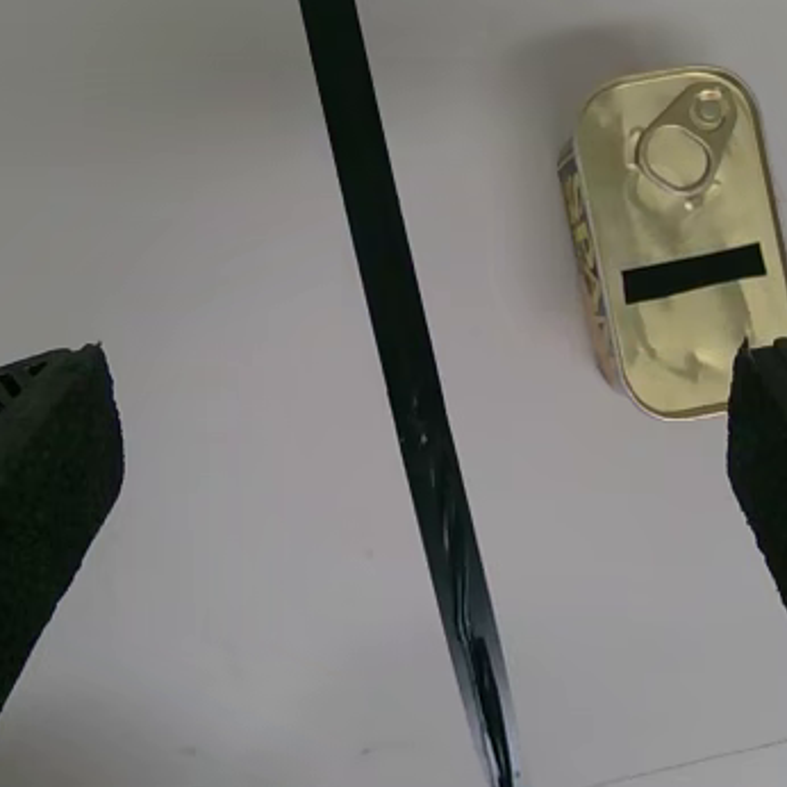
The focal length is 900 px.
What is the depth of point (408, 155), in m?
0.303
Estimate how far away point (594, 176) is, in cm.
26.0
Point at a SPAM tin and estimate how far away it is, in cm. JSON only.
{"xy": [692, 242], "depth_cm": 26.2}
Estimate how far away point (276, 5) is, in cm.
30.1
